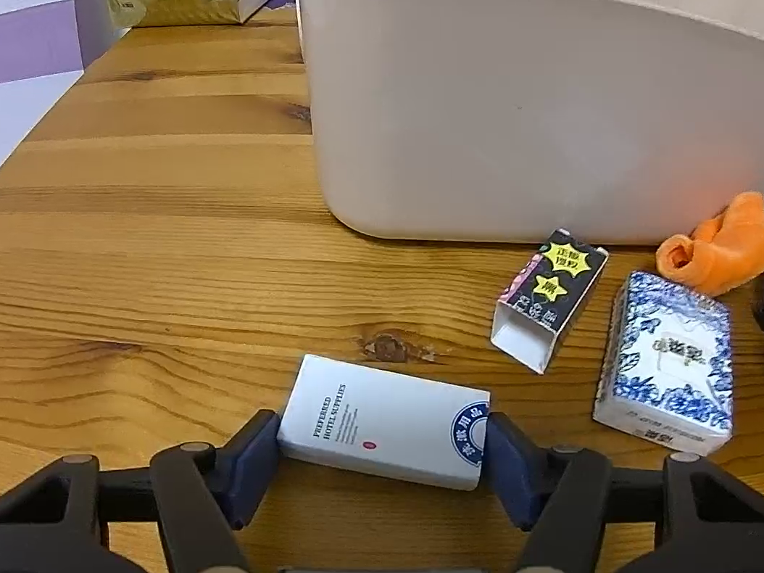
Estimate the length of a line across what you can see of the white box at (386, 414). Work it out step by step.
Actual size ≈ 3.1 cm
Edges: (374, 474), (395, 373)
Size in the image = √((395 - 374)² + (474 - 373)²) = 103 px
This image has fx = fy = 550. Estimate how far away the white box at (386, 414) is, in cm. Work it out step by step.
Distance = focal length · actual size / size in the image = 550 · 3.1 / 103 = 16.6 cm
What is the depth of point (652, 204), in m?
0.210
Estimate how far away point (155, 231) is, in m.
0.231
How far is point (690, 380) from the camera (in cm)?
17.2
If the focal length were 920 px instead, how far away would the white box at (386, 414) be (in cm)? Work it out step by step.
Distance = focal length · actual size / size in the image = 920 · 3.1 / 103 = 27.7 cm
